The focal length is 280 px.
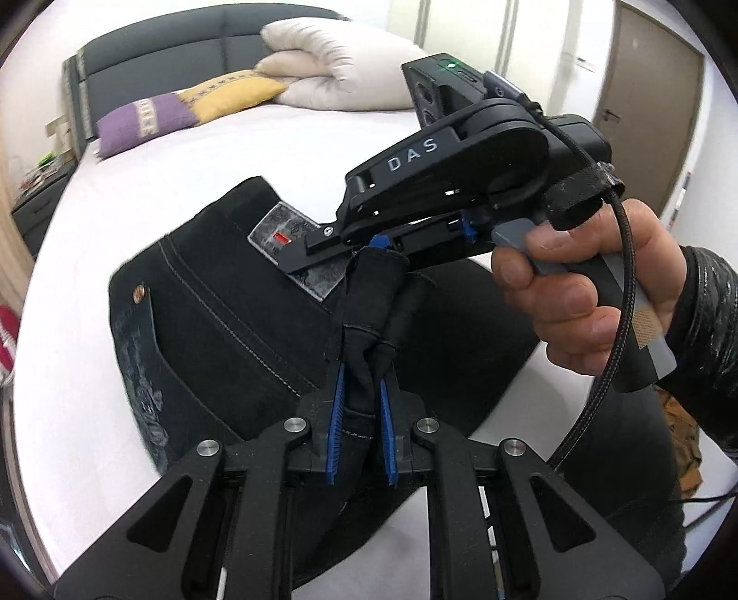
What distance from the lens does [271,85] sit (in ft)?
3.143

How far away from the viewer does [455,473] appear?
2.27 inches

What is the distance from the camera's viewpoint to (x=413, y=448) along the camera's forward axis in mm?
73

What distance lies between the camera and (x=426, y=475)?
0.065 m

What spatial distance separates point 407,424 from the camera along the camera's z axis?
83 mm

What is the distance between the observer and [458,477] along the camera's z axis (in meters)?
0.056

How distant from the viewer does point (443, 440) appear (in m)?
0.072

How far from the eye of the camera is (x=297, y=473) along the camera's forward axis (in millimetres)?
64

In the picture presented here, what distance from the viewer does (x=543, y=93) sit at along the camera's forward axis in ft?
4.987
